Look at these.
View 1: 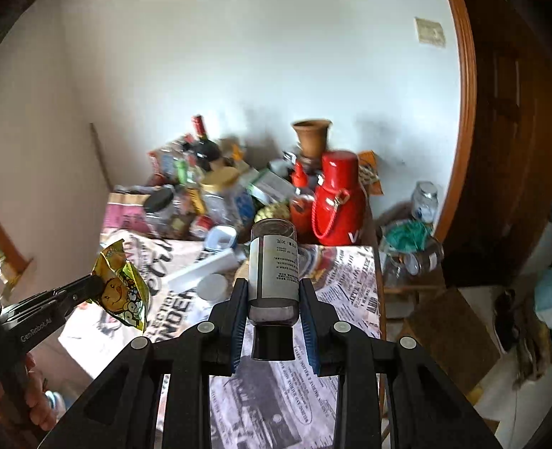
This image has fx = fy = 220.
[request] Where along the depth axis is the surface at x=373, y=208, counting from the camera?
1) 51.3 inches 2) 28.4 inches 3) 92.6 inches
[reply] 2)
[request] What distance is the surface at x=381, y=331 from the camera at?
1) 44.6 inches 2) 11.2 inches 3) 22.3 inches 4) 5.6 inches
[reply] 2)
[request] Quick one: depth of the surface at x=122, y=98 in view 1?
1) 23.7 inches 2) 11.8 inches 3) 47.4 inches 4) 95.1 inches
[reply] 1)
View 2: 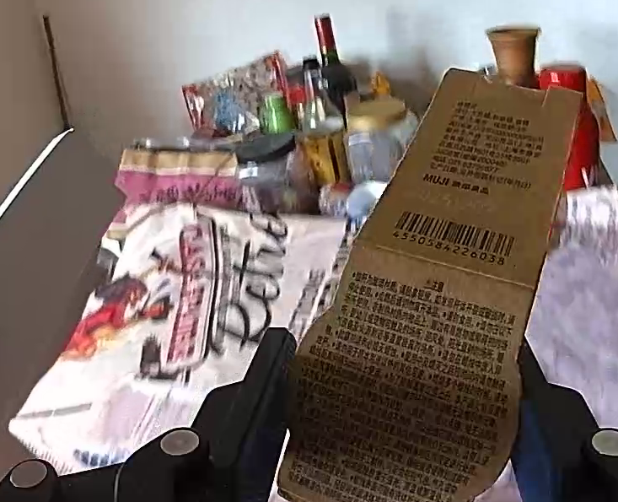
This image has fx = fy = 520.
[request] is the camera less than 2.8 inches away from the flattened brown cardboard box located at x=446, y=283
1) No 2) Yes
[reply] 1)
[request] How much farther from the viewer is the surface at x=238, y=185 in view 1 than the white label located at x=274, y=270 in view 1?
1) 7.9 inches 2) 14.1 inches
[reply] 2)
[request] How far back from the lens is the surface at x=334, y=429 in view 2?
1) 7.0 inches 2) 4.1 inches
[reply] 2)
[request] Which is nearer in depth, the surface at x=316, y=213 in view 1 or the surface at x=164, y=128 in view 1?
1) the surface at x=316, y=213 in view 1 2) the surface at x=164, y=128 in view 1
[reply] 1)
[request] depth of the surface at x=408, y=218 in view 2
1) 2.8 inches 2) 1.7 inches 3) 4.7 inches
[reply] 3)
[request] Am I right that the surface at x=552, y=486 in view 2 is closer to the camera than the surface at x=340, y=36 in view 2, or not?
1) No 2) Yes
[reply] 2)
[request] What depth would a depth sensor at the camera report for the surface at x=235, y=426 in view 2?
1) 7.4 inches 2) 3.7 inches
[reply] 2)
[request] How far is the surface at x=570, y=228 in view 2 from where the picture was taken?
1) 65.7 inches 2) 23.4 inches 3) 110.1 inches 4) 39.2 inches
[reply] 2)
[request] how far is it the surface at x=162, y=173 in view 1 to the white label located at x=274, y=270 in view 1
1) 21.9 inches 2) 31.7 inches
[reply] 2)
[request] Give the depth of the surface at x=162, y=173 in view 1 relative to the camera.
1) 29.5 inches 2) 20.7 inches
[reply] 1)
